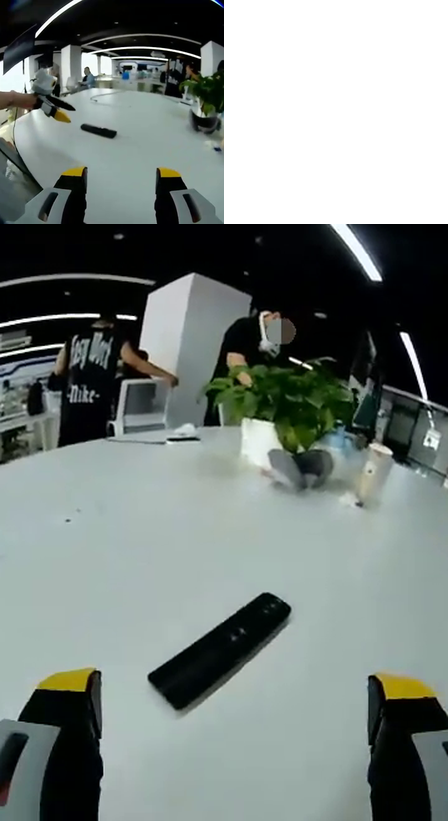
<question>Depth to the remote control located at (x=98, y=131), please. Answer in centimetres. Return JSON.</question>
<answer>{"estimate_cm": 35.5}</answer>
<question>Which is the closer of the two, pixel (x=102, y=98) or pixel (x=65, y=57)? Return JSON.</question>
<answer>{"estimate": "pixel (x=102, y=98)"}</answer>
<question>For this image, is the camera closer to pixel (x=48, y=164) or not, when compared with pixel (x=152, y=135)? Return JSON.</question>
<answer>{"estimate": true}</answer>
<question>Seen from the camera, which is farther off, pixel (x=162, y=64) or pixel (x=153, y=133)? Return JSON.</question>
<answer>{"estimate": "pixel (x=162, y=64)"}</answer>
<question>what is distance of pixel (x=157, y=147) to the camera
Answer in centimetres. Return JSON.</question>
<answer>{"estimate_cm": 27.4}</answer>
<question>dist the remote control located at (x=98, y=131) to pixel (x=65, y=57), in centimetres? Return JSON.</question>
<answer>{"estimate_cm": 429.1}</answer>
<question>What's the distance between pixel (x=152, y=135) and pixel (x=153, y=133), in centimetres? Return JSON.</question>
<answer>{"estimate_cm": 1.6}</answer>
